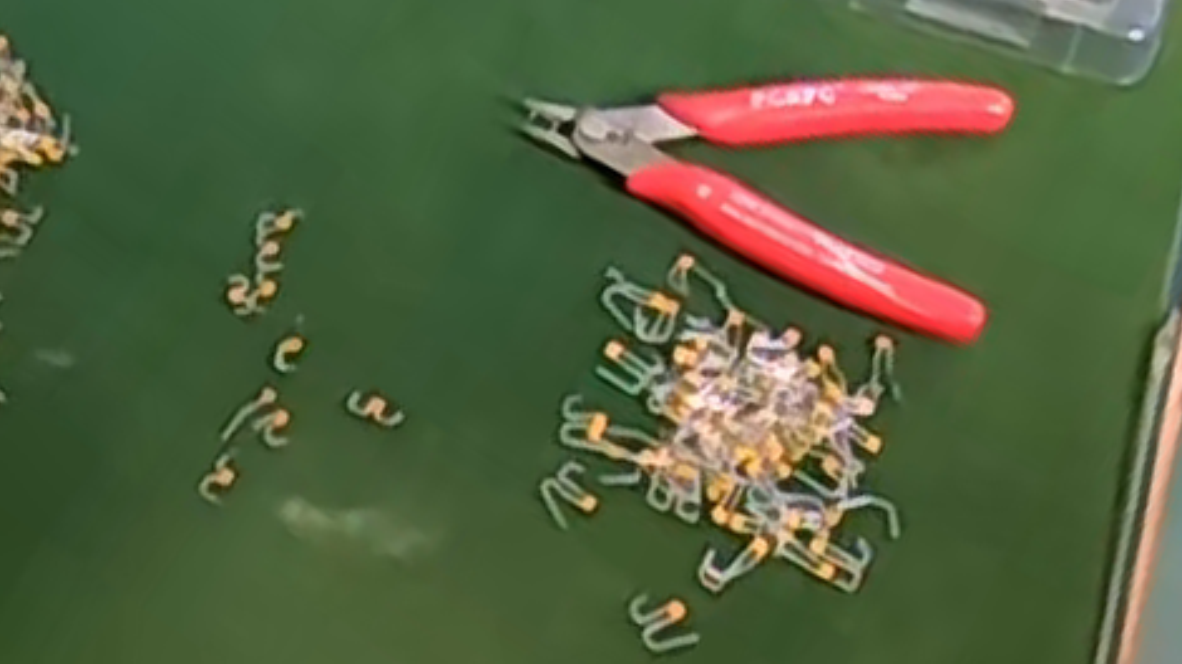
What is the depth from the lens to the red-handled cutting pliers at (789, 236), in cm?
45.7
